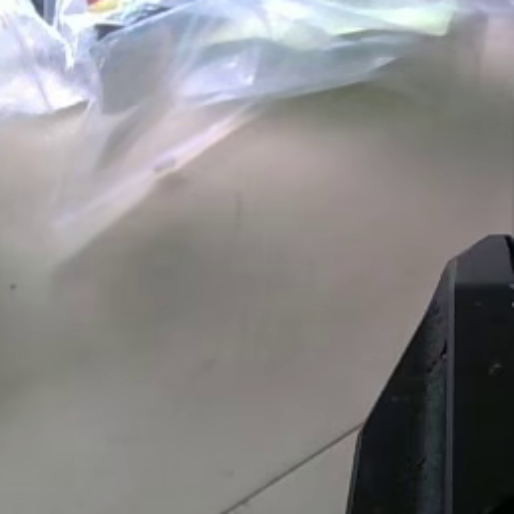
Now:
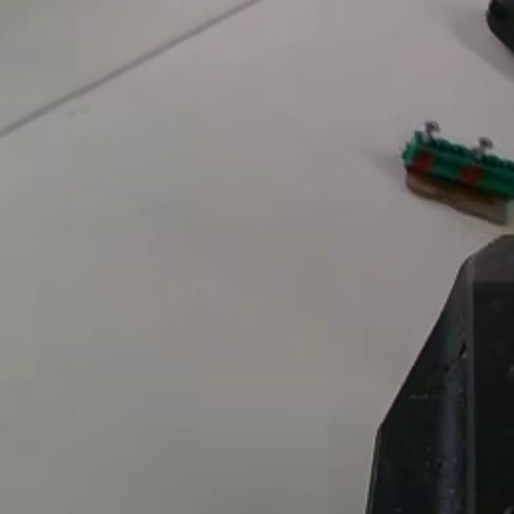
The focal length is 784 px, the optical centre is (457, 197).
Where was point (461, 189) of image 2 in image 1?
out of view
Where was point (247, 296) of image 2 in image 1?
out of view
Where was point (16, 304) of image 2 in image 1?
out of view
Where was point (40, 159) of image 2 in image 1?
hidden
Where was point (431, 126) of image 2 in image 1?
out of view
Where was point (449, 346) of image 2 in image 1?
on the gripper
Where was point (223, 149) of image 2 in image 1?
out of view
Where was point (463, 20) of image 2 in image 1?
out of view
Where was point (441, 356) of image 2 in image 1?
on the gripper
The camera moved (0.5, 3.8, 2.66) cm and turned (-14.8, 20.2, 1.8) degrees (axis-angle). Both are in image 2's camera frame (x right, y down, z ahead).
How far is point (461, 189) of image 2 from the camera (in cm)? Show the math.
In image 1: out of view, so can't triangulate
Depth ≈ 30.3 cm
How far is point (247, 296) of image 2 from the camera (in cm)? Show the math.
In image 1: out of view, so can't triangulate
Depth ≈ 24.0 cm
